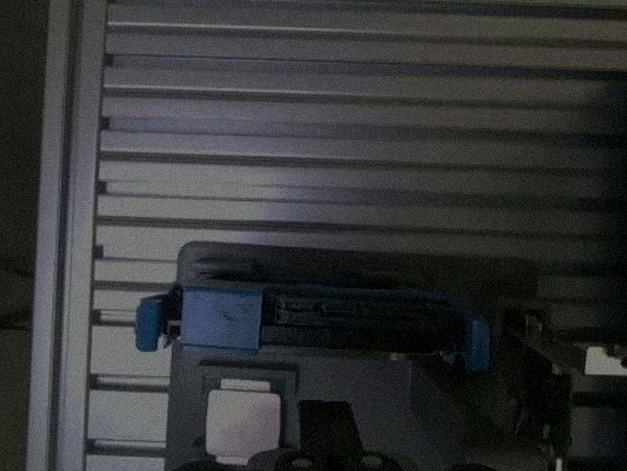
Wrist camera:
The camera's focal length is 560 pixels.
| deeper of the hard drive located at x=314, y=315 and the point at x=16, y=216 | The point at x=16, y=216 |
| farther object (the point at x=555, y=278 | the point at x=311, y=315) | The point at x=555, y=278 |
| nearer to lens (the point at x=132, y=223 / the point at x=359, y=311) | The point at x=359, y=311 |
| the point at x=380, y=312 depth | 0.19 metres |
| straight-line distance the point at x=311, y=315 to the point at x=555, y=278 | 0.22 metres |
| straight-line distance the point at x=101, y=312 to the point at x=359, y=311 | 0.21 metres |
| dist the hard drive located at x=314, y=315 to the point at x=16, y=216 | 1.16 metres |
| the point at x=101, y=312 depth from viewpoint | 0.35 metres |
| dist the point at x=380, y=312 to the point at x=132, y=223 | 0.21 metres |
